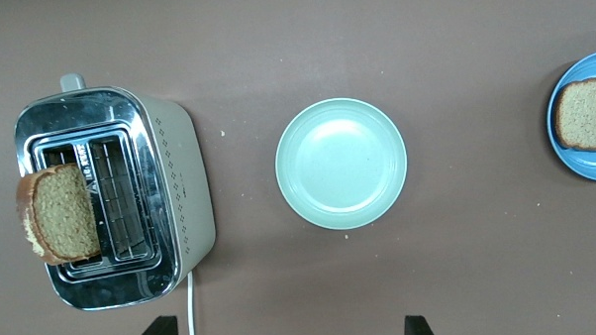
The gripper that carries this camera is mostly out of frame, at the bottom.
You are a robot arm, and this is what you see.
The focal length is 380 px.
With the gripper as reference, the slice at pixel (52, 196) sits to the left.
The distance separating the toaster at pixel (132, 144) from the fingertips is 333 mm.
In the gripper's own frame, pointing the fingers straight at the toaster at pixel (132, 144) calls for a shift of 192 mm left and 77 mm up.
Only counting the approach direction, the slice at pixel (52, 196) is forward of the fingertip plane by 238 mm.
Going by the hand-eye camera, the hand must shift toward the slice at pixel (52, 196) up.
